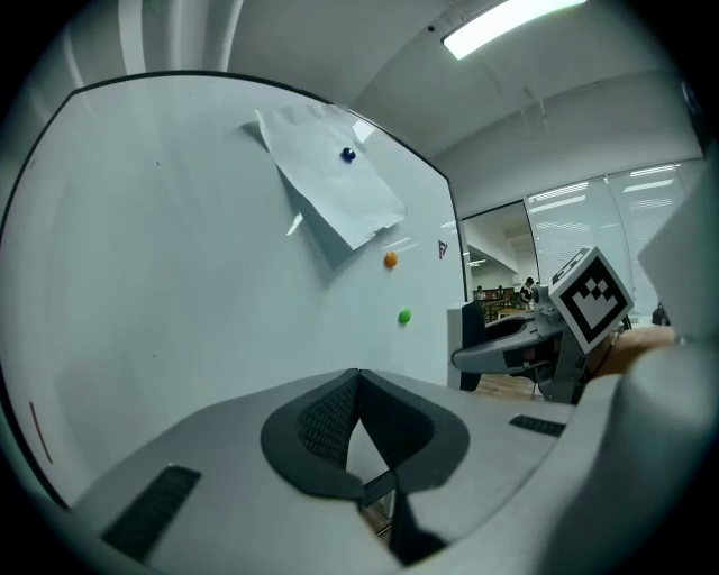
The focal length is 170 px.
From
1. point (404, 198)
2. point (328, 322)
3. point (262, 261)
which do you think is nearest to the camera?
point (262, 261)

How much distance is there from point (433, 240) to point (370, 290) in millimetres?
267

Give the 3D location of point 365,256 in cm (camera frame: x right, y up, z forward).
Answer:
(1.2, 5.5, 29.9)

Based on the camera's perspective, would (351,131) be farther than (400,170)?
No

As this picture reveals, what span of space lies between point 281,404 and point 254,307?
16.5 cm

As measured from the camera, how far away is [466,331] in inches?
6.89

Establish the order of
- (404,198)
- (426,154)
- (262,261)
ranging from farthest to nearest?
1. (426,154)
2. (404,198)
3. (262,261)

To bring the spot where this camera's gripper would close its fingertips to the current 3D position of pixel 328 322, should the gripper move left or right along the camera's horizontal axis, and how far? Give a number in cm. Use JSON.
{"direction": "left", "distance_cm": 5.4}

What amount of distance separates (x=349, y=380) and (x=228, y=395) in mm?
190

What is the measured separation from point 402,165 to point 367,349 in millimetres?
468

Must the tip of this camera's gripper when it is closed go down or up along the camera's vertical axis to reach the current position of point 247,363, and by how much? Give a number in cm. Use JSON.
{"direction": "down", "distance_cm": 4.2}

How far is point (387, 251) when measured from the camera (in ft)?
1.083

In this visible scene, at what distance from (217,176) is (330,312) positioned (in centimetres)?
25.6

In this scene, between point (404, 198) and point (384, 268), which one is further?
point (404, 198)

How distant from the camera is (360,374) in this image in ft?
0.324

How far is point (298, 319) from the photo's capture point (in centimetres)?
22.4

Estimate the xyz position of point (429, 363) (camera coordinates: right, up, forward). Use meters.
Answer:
(0.178, -0.192, 0.390)

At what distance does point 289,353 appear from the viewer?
0.212 m

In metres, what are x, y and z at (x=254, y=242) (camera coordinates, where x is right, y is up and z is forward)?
(-0.136, 0.059, 0.196)

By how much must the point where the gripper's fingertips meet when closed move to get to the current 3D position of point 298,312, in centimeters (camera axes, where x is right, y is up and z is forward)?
(-9.1, 1.9, 11.4)

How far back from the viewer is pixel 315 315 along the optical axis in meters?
0.238

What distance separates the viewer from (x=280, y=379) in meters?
0.201

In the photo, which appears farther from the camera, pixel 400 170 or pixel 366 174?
pixel 400 170

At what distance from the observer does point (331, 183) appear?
0.864 feet

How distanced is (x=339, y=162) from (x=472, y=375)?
1.333 feet

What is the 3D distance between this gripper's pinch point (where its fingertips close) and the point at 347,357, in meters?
0.166

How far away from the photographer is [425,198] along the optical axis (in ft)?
1.450
